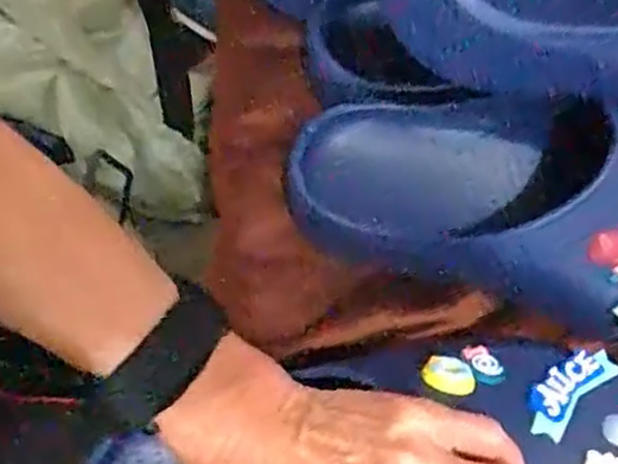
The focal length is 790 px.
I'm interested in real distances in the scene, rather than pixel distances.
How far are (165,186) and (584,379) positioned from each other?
681 millimetres

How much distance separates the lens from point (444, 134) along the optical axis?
444mm

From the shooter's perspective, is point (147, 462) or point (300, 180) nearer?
point (147, 462)

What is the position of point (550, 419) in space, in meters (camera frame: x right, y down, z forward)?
(0.110, 0.086, 0.355)

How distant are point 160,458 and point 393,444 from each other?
0.462 feet

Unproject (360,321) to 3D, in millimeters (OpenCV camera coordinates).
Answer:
(28, 48, 427)

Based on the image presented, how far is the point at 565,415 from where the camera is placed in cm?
35.8

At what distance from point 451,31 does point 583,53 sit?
0.069 meters

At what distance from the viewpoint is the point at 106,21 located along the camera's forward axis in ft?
3.356

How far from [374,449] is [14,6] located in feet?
2.973

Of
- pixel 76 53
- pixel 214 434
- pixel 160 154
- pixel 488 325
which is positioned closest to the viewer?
pixel 214 434

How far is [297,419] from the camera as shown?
31.0 cm

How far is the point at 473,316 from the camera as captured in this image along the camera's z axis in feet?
1.405

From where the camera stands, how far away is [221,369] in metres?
0.315

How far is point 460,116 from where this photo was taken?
17.37 inches

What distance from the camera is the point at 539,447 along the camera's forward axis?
13.67 inches

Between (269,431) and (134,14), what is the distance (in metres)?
0.817

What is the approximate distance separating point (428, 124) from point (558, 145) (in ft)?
0.236

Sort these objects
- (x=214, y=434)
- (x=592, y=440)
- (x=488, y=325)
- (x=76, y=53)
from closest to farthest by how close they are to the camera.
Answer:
(x=214, y=434) < (x=592, y=440) < (x=488, y=325) < (x=76, y=53)

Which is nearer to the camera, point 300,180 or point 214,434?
point 214,434

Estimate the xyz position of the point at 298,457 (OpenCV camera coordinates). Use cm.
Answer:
(-0.4, 8.7, 30.1)

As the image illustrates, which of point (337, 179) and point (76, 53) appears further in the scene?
point (76, 53)

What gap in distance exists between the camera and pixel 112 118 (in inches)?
36.70
